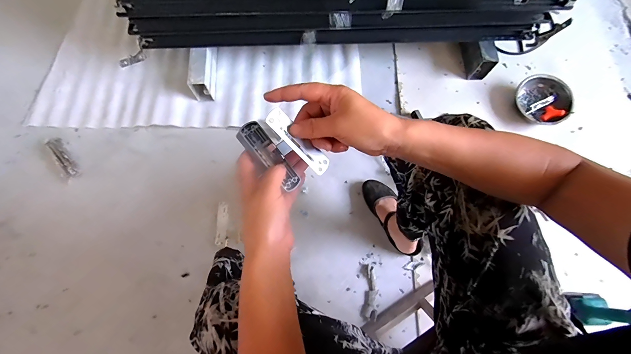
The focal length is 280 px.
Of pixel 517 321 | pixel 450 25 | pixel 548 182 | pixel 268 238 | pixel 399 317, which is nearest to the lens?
pixel 268 238

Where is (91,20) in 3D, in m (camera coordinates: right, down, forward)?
(-0.753, -0.529, 0.941)

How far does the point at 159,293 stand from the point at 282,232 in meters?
0.717

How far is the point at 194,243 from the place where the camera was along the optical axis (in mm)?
854

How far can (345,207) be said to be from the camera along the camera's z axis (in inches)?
34.74

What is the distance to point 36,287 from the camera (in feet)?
2.557

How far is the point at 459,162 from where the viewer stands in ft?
1.051

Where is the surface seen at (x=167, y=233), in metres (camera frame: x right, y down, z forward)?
(-0.447, 0.172, 0.846)

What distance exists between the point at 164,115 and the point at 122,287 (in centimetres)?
54.6

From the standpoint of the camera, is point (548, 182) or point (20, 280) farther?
point (20, 280)

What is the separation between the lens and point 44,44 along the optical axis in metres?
1.188

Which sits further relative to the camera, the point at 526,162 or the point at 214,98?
the point at 214,98

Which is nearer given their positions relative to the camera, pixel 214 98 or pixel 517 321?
pixel 517 321

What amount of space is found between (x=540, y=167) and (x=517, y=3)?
718mm

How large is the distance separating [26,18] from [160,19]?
87.0cm

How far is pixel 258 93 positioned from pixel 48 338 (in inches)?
36.21

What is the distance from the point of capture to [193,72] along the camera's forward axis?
2.958 ft

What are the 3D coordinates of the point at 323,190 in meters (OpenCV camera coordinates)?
(0.026, 0.042, 0.891)

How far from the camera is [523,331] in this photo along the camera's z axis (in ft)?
1.269

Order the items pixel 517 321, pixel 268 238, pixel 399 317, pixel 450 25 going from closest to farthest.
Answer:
1. pixel 268 238
2. pixel 517 321
3. pixel 399 317
4. pixel 450 25

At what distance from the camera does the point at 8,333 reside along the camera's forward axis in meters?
0.743

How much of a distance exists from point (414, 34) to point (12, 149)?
4.594 feet

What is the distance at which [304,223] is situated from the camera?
843 millimetres
